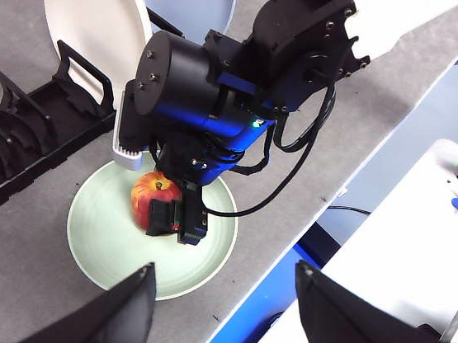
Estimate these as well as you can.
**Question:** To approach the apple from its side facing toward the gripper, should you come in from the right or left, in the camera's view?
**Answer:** right

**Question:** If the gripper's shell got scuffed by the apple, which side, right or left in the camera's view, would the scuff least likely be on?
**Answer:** right

